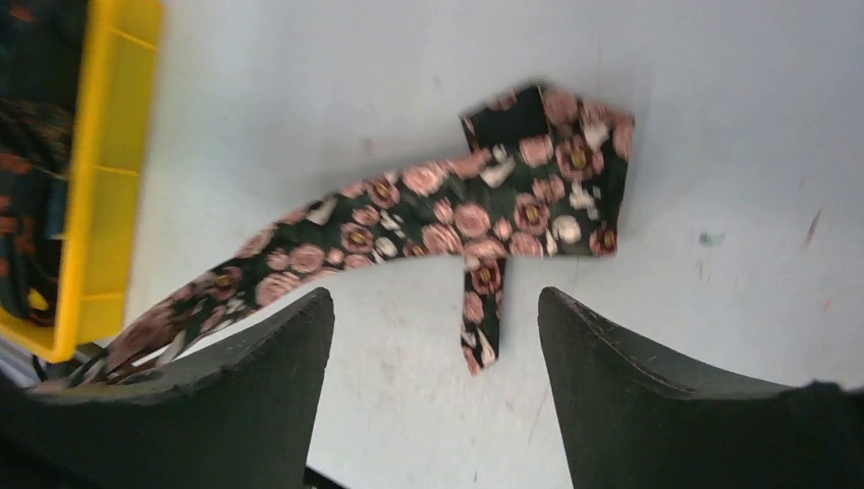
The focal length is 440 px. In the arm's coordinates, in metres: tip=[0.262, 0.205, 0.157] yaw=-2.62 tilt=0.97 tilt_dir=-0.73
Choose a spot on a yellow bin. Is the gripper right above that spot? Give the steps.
Yellow bin: at (118, 65)
Spot straight below the gripper: (534, 274)
Offset right in the image ≈ -0.364 m
Offset up in the image ≈ 0.188 m
Image right, in the arm's axes = (cos(yaw), sin(yaw)) = (cos(-2.62), sin(-2.62)) = (-0.867, -0.498)
Image up, in the arm's axes = (-sin(yaw), cos(yaw)) = (0.498, -0.867)
Move = offset right × image right + offset up × image up = -0.364 × (-0.867, -0.498) + 0.188 × (0.498, -0.867) = (0.409, 0.018) m
Target = tip + move = (0.262, 0.205) + (0.409, 0.018) = (0.671, 0.223) m
Length of the move = √(0.409² + 0.018²) = 0.409 m
Lined up (within 0.02 m)? 0.409 ≥ 0.02, so no
